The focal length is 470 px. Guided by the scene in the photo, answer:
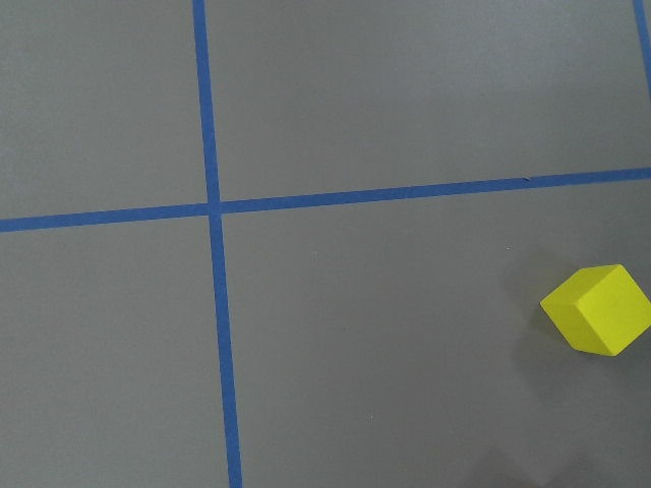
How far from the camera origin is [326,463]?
1.217 ft

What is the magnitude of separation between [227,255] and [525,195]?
10.15 inches

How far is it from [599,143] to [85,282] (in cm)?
44.9

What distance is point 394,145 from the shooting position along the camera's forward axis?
401 millimetres

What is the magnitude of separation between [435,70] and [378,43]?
5.5 cm

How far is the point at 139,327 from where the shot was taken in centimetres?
36.9

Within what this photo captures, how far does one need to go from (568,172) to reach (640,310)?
13.0 cm

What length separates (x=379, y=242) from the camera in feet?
1.286

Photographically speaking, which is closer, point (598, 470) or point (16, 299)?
point (16, 299)

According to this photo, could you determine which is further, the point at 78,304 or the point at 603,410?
the point at 603,410

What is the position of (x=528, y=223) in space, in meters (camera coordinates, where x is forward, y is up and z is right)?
(0.404, 0.020, 0.174)

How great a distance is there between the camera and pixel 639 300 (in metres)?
0.351

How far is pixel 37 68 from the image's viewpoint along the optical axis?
1.258 ft

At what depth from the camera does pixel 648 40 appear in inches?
17.04

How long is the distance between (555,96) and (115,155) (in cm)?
38.1

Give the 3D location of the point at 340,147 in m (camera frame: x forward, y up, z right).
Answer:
(0.397, 0.083, 0.012)

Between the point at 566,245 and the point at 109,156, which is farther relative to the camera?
the point at 566,245

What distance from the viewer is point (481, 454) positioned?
0.382 meters

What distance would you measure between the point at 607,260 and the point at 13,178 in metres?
0.497

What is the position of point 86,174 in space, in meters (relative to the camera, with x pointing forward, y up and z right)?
(0.378, 0.057, -0.191)

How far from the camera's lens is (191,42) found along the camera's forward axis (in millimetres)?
396
